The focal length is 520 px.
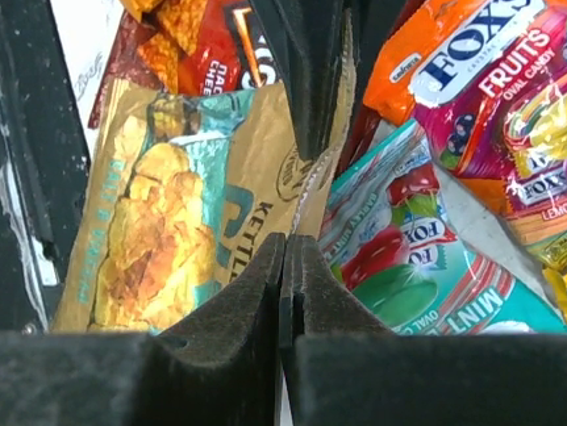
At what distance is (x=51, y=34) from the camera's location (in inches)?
16.54

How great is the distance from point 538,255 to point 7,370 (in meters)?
0.281

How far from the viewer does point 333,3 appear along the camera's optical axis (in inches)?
5.28

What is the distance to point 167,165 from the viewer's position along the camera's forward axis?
1.053ft

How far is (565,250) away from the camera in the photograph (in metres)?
0.266

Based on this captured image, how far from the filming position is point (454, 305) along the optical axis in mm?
259

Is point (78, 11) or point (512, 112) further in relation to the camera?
point (78, 11)

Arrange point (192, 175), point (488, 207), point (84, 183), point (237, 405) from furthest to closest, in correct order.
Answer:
point (84, 183) → point (192, 175) → point (488, 207) → point (237, 405)

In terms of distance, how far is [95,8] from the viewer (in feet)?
1.343

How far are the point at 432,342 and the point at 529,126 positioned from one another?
0.883 feet

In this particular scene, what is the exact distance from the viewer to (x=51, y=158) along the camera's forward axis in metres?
0.405

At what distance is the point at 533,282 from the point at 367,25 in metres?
0.212

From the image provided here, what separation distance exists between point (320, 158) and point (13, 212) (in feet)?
1.078

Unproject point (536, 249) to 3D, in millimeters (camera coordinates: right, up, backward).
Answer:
(135, -19, -270)

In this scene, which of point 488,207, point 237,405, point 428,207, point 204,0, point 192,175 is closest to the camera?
point 237,405

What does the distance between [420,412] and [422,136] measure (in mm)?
271

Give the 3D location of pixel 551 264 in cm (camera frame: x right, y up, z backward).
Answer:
(14.2, -2.8, -26.8)

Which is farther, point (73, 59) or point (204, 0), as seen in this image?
point (73, 59)

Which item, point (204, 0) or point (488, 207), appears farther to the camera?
point (204, 0)

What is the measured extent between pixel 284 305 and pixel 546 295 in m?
0.246

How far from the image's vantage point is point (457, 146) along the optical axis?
0.933ft

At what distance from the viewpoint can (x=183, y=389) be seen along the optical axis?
39 mm

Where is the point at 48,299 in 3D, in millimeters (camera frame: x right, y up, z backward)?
(-170, -62, -387)
